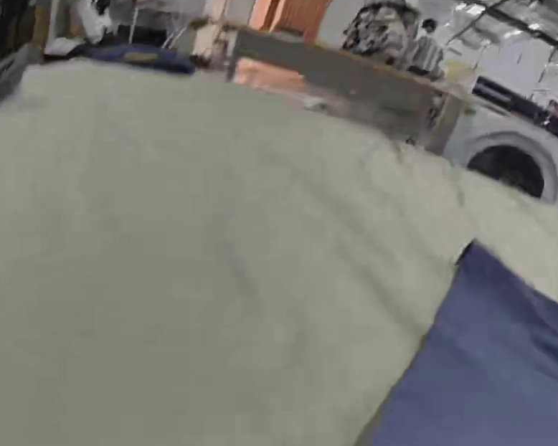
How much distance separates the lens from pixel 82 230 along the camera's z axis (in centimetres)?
29.9

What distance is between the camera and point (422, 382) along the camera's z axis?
230mm

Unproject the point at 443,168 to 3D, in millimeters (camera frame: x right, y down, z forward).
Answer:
(352, -132, 851)

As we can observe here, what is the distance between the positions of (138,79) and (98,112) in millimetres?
277

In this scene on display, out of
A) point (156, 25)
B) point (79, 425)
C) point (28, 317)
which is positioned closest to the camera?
point (79, 425)

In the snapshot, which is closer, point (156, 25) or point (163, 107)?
point (163, 107)

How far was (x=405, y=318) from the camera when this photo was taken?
29.7 cm

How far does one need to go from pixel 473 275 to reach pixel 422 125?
1.262 meters

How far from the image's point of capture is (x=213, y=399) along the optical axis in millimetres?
196

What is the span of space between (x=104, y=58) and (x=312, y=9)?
5.944m

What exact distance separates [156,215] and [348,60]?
1132 mm

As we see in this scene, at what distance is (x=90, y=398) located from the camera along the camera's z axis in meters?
0.179

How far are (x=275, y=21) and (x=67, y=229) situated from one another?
266.67 inches

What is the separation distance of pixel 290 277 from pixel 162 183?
172 millimetres

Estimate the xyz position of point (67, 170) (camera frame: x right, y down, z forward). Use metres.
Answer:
(-0.210, -0.061, 0.381)

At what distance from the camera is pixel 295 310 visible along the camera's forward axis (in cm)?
27.5

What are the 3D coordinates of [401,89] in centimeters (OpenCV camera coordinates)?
(39.2, -47.4, 133.4)

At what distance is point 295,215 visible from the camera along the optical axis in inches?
16.04

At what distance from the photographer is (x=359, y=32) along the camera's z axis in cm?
145.2

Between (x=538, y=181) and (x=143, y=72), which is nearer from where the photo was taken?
(x=143, y=72)

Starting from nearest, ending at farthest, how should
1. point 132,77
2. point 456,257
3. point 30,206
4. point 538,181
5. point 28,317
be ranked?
1. point 28,317
2. point 30,206
3. point 456,257
4. point 132,77
5. point 538,181

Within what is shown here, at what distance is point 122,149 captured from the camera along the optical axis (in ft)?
1.486

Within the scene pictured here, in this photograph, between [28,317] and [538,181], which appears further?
[538,181]
